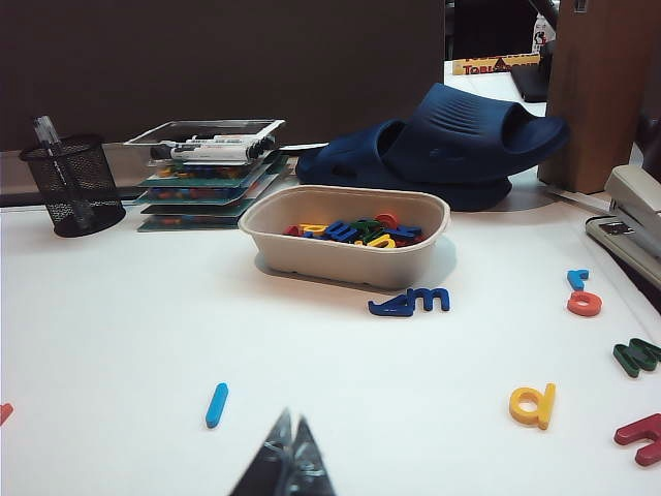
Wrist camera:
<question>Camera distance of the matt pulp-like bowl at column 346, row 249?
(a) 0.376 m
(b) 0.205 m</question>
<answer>(a)</answer>
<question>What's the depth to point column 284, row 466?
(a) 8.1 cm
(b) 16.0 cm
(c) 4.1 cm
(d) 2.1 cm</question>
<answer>(a)</answer>
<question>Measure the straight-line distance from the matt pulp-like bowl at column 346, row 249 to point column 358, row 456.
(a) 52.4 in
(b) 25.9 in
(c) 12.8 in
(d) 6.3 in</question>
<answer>(d)</answer>
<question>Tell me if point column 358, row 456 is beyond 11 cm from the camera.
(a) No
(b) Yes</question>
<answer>(b)</answer>
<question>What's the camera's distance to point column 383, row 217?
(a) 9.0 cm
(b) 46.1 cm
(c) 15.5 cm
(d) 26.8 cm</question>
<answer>(b)</answer>
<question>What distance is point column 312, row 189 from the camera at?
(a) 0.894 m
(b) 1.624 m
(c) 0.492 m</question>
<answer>(c)</answer>
